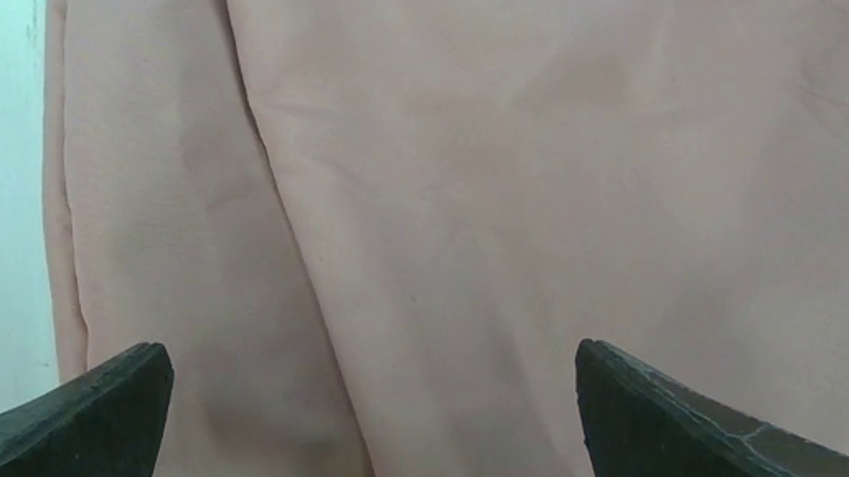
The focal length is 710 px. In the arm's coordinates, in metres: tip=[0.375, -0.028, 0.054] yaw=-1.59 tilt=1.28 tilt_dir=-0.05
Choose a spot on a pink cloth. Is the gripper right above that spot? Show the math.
Pink cloth: at (478, 118)
Spot straight below the gripper: (357, 382)
Offset right in the picture: about 0.033 m
Offset up in the picture: about 0.076 m
Picture right, in the arm's axes = (cos(yaw), sin(yaw)) = (cos(-1.59), sin(-1.59)) = (-0.019, -1.000)
Picture up, in the arm's axes = (-sin(yaw), cos(yaw)) = (1.000, -0.019)
Move = offset right * picture right + offset up * picture up = 0.033 * (-0.019, -1.000) + 0.076 * (1.000, -0.019) = (0.075, -0.034) m
New position = tip + move = (0.375, -0.028) + (0.075, -0.034) = (0.450, -0.062) m
Length of the move = sqrt(0.075^2 + (-0.034)^2) = 0.082 m
Lined up (within 0.02 m)? 0.082 >= 0.02, so no
